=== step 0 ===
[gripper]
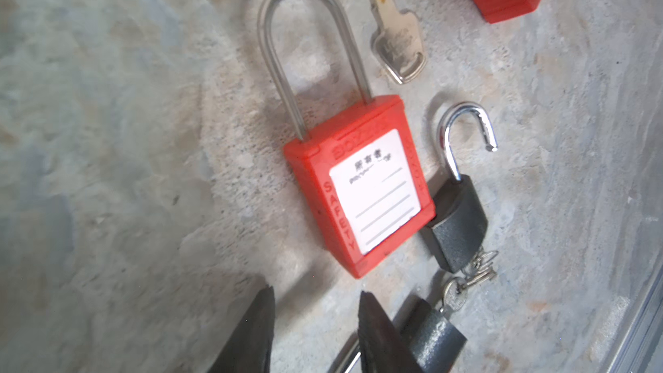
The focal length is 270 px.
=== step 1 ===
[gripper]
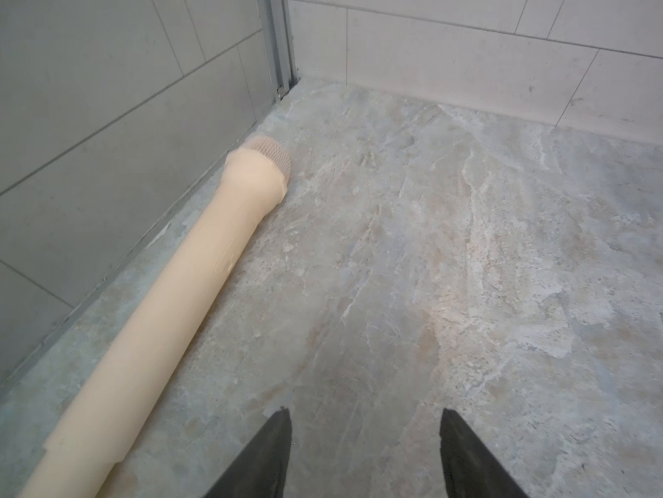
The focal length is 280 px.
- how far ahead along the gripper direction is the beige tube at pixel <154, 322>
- 61 mm
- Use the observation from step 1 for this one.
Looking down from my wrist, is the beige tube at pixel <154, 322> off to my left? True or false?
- True
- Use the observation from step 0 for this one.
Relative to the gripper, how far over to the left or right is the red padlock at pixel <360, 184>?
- Right by 15 mm
